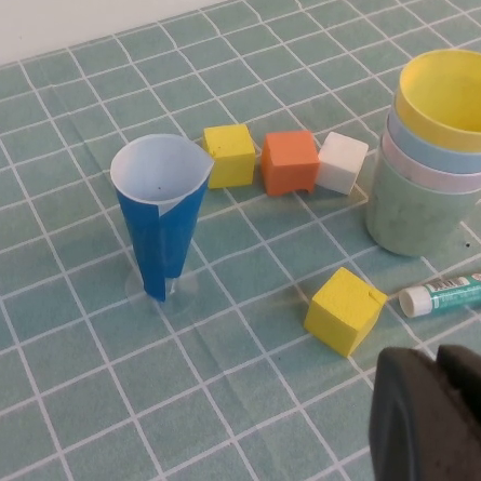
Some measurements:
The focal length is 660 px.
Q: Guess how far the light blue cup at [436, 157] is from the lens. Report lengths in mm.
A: Approx. 390 mm
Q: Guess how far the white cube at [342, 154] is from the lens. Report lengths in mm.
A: Approx. 506 mm
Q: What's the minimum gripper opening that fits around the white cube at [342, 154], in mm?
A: Approx. 32 mm
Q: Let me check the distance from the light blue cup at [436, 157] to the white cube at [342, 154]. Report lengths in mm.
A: Approx. 120 mm
